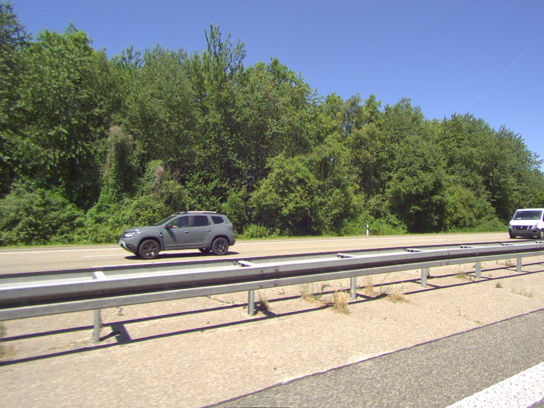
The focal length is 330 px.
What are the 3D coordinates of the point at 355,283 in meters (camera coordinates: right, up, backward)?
(1.56, -1.44, -6.31)

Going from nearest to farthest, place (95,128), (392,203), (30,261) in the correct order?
1. (30,261)
2. (95,128)
3. (392,203)

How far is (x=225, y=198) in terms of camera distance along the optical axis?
31153 millimetres

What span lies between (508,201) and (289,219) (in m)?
44.3

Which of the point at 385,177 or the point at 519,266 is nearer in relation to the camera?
the point at 519,266

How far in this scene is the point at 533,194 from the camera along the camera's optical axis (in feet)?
195

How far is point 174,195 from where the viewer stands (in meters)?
27.6

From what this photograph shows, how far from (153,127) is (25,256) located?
17865 mm

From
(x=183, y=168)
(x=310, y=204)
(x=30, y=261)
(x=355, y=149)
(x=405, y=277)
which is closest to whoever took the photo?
(x=405, y=277)

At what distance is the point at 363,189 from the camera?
41.4m

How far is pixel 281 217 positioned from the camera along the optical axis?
31734 mm

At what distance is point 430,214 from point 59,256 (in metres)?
40.3

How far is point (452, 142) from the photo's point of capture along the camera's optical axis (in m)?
48.4

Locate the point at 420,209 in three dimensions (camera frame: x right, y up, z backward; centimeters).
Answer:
(1867, -74, -4276)

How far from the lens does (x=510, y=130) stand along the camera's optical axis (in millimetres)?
61851

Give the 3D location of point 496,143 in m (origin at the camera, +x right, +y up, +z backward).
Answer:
(34.17, 8.87, -51.93)

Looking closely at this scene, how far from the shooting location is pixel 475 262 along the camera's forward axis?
793 cm

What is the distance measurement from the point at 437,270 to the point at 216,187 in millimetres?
24045

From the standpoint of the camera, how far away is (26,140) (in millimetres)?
22046

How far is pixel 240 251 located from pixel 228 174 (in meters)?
18.5

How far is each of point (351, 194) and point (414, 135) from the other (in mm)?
11425

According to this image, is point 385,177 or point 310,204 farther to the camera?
point 385,177

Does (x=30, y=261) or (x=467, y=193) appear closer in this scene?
(x=30, y=261)
